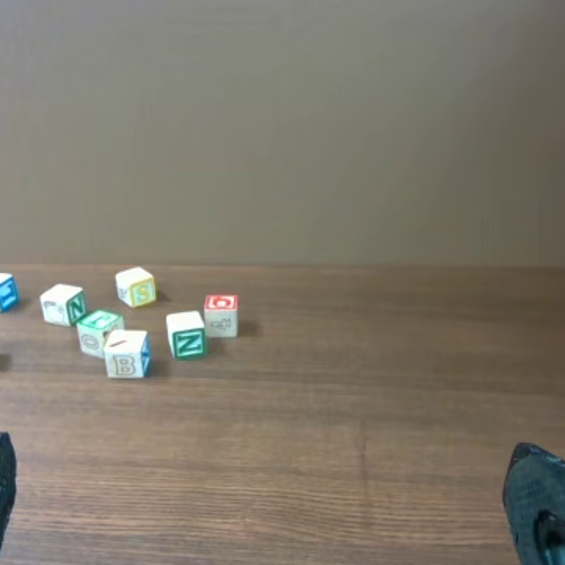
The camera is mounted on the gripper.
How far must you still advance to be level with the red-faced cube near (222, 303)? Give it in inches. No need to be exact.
14 inches.
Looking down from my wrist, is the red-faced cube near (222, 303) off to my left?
Yes.
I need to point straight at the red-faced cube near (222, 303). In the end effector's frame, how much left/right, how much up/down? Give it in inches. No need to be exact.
2 inches to the left and 6 inches down.
